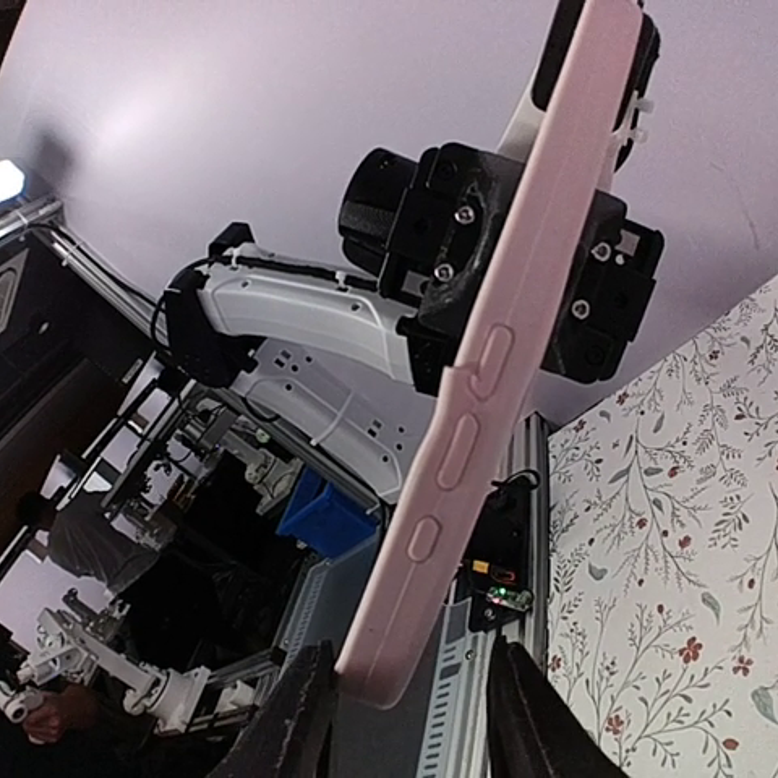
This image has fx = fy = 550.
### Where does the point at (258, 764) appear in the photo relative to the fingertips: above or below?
below

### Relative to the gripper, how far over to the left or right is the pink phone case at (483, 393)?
10 mm right

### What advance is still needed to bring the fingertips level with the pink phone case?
11 mm

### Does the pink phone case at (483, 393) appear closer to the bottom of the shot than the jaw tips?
no

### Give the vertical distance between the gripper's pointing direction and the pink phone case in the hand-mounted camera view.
52 mm up

